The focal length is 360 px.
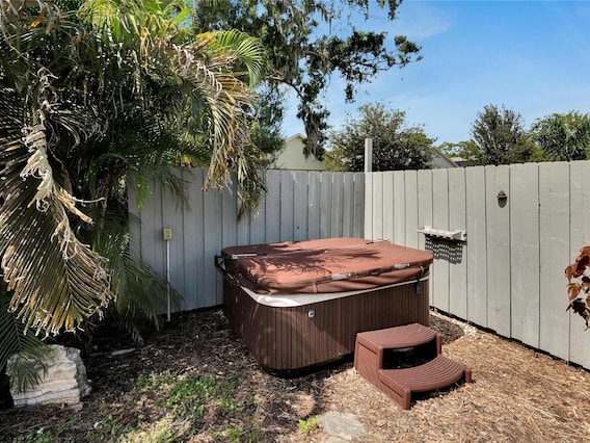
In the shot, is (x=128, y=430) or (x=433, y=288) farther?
(x=433, y=288)

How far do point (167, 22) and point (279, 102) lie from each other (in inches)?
311

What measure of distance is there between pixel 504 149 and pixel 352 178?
15081 mm

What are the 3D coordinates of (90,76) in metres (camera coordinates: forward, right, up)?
(2.57, -1.44, 1.02)

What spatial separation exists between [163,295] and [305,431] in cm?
213

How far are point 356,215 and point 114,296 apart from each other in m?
3.47

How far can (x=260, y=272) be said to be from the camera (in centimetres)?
275

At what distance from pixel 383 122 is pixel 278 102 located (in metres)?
3.72

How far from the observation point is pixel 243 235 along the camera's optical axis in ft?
14.0

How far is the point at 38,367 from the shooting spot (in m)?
2.29

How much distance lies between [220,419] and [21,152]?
1.95 meters

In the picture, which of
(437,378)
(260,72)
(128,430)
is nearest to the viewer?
(128,430)

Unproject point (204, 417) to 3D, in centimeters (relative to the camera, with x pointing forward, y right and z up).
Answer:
(222, -56, -120)

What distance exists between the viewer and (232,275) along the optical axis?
3.41 m

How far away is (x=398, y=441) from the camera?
1993mm

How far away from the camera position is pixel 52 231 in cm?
194

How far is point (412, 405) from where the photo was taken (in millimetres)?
2320

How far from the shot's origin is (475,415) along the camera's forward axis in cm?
219

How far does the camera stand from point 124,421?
217 cm

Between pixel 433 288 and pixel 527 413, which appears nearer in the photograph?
pixel 527 413

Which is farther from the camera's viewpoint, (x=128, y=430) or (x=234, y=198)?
(x=234, y=198)

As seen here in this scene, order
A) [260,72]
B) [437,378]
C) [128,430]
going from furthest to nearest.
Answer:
1. [260,72]
2. [437,378]
3. [128,430]

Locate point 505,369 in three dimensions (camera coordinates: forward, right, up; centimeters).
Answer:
(277, 167, -117)
